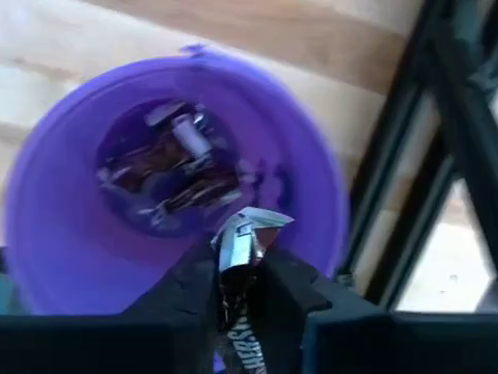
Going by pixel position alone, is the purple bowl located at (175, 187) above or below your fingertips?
Above.
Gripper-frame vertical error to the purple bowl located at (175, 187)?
Down: 2.5 cm.
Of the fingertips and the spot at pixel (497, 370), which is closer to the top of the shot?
The fingertips.
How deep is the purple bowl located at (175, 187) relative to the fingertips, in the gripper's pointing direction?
11.9 cm.
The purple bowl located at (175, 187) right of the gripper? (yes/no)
No.
